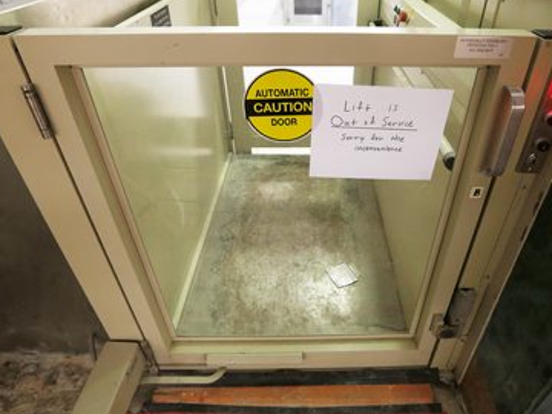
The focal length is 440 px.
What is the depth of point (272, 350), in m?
1.476
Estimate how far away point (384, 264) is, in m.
1.897
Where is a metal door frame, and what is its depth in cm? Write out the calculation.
Pixel: (215, 51)
Edges: (3, 138), (486, 189)
Apparent size = sqrt((486 - 3)^2 + (189 - 138)^2) = 486 px
Physical size: about 104.9 cm
Depth = focal length * physical size / apparent size = 440 * 104.9 / 486 = 95.0 cm
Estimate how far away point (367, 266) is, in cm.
188.9
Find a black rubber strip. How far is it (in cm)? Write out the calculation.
Pixel: (325, 376)
Edges: (169, 373), (436, 376)
Apparent size = sqrt((436 - 169)^2 + (376 - 373)^2) = 267 px
Physical size: about 93.4 cm
Depth = focal length * physical size / apparent size = 440 * 93.4 / 267 = 153.9 cm
